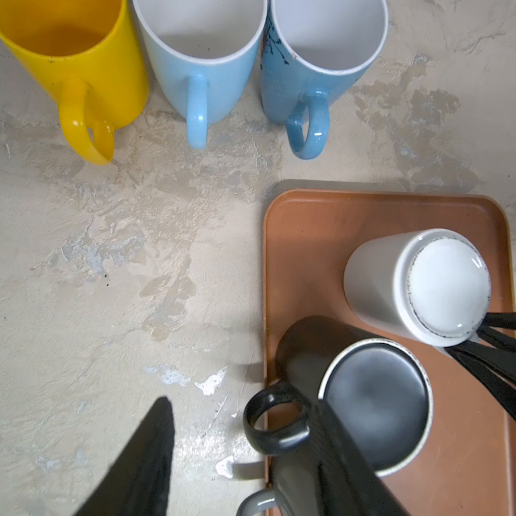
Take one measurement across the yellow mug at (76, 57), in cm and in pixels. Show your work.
Actual size ≈ 7.1 cm
Endpoints: (39, 83), (131, 21)
Size in the image = √((131 − 39)² + (83 − 21)²) = 111 px
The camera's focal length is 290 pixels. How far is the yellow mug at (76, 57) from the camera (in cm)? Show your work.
Distance from the camera = focal length × actual size / size in the image = 290 × 7.1 / 111 = 18.5 cm
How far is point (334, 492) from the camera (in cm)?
7.1
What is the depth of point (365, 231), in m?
0.29
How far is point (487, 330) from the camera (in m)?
0.24
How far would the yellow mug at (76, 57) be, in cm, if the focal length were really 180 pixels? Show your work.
Distance from the camera = focal length × actual size / size in the image = 180 × 7.1 / 111 = 11.5 cm
